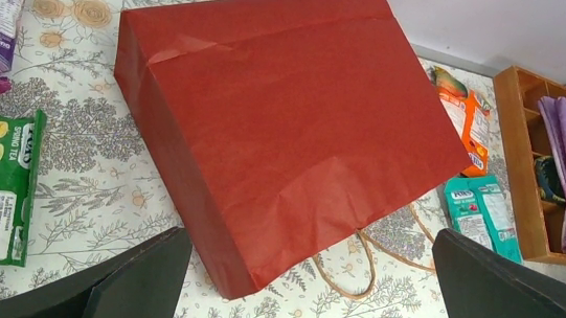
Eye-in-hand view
Input: The gripper needs to line up with the paper bag at 293,122; what side-to-side move does that take, in metres?
Output: 0.021 m to the left
Input: What's the distance between the gripper's fingertips and the green packet at 12,140, in metres?
Output: about 0.343 m
Input: gripper pushed 0.12 m where it points... still short of the paper bag at 293,122? Reply YES or NO.
Output: YES
